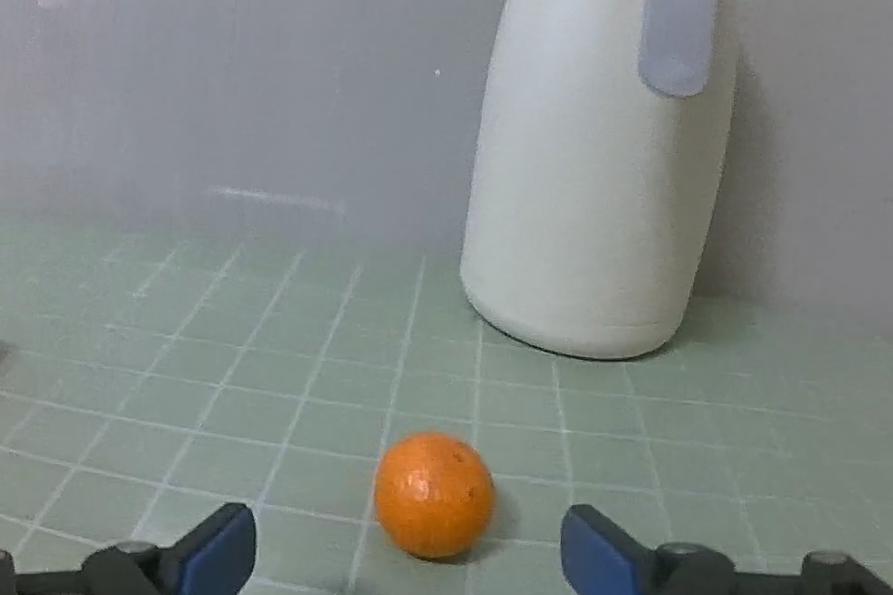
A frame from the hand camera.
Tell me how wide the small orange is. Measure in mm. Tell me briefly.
Around 37 mm, I'd say.
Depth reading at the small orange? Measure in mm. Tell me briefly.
193 mm.
